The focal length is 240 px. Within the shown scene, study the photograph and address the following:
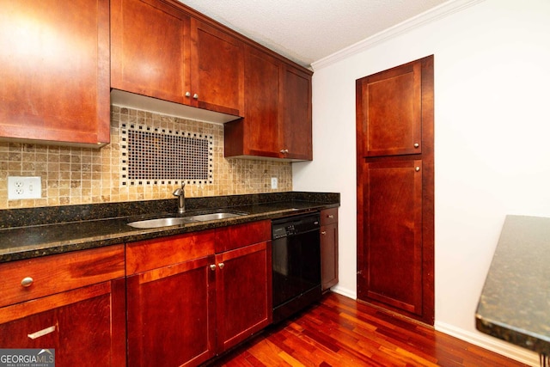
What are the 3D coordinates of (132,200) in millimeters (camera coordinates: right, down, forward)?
(-986, 119, 1697)

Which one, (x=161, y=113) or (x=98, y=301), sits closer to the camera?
(x=98, y=301)

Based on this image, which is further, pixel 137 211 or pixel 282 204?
pixel 282 204

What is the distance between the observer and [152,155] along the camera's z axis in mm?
1801

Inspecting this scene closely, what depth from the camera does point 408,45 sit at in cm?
196

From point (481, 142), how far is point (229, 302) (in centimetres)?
197

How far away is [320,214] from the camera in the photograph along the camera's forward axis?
219cm

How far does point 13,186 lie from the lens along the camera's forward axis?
1.30 m

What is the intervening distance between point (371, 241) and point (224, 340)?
1444 mm

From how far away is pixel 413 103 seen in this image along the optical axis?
1935 mm

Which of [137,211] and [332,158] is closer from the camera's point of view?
[137,211]

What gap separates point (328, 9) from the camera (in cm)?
172

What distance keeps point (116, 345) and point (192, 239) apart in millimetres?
555

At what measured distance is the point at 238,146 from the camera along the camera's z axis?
6.75 ft

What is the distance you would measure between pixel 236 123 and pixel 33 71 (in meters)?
1.22

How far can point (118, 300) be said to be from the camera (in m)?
1.11

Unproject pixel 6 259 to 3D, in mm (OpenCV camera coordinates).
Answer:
(-936, 267, 853)

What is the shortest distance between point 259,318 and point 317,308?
0.73 m

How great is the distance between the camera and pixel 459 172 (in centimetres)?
175

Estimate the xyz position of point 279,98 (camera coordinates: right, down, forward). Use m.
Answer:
(0.04, -0.79, 2.26)

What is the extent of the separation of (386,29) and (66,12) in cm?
213

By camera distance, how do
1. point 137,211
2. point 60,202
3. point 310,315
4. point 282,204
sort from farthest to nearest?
1. point 282,204
2. point 310,315
3. point 137,211
4. point 60,202

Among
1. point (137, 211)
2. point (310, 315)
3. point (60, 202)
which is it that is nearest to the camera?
point (60, 202)
